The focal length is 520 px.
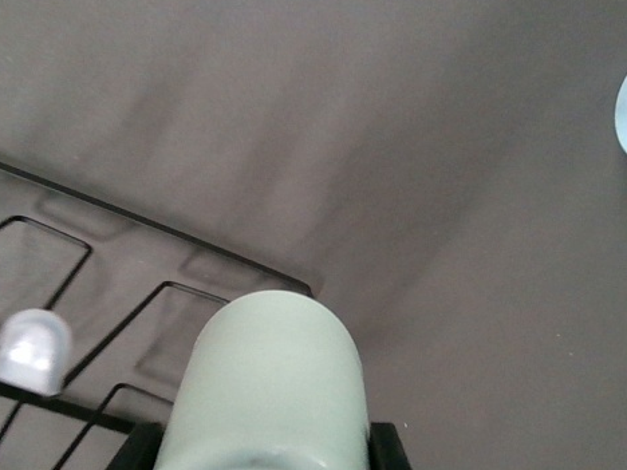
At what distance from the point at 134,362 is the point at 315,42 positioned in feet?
0.71

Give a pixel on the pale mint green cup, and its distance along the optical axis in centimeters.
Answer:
(265, 390), 13.9 centimeters

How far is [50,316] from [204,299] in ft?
0.53

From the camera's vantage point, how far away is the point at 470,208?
326 millimetres

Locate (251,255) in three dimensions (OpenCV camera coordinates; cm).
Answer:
(-3.7, 1.2, 30.9)

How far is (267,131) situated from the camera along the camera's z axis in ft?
0.97

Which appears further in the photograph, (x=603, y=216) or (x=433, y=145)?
(x=603, y=216)

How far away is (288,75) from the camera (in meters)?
0.29

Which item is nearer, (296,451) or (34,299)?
(296,451)

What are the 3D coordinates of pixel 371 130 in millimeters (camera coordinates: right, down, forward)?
(33, -60, 305)

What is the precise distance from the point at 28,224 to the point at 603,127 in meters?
0.34

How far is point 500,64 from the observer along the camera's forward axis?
12.19 inches

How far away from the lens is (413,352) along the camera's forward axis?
34.2cm

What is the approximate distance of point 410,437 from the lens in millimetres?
357

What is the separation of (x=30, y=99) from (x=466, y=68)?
0.24 m

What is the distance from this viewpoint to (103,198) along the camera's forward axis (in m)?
0.29

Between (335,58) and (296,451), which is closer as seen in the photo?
(296,451)

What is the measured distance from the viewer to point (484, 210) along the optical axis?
328 millimetres
